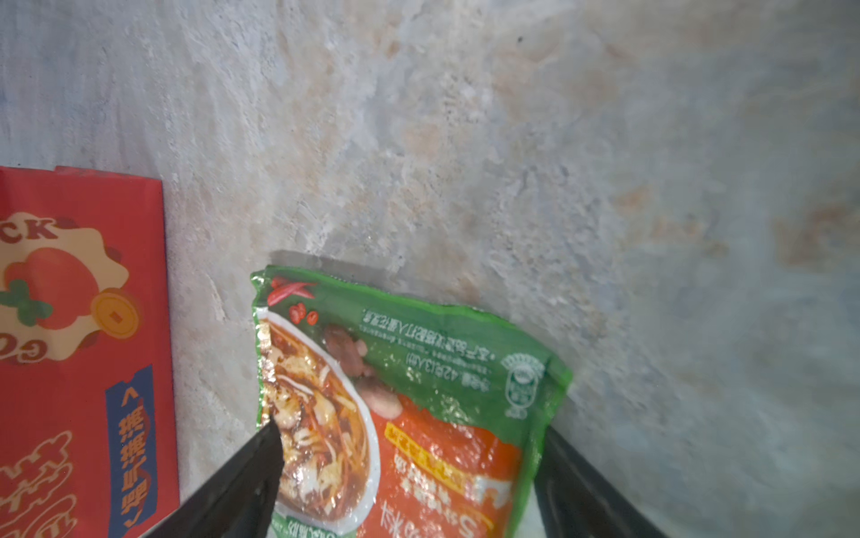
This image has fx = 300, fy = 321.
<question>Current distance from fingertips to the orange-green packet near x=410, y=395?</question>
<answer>1.8 cm</answer>
